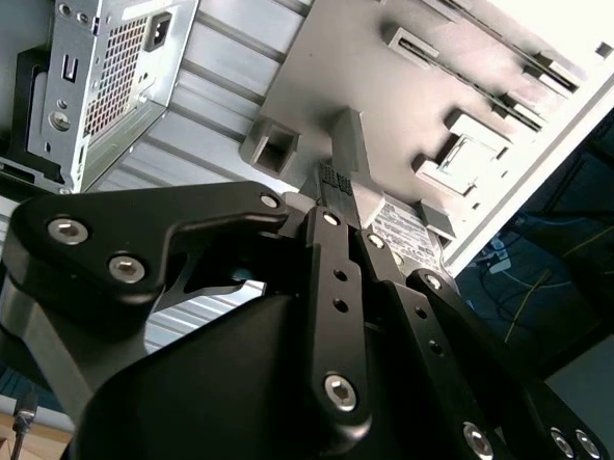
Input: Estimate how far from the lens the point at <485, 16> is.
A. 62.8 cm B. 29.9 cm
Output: B
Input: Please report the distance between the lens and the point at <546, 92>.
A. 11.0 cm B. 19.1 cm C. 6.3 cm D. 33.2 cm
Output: D
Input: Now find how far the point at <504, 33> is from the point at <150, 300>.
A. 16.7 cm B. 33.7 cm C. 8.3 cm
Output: B
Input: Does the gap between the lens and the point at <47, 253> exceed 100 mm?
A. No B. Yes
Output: A
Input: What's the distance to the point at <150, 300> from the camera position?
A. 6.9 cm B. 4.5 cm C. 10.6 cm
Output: A
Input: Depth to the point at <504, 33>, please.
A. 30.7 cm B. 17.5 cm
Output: A
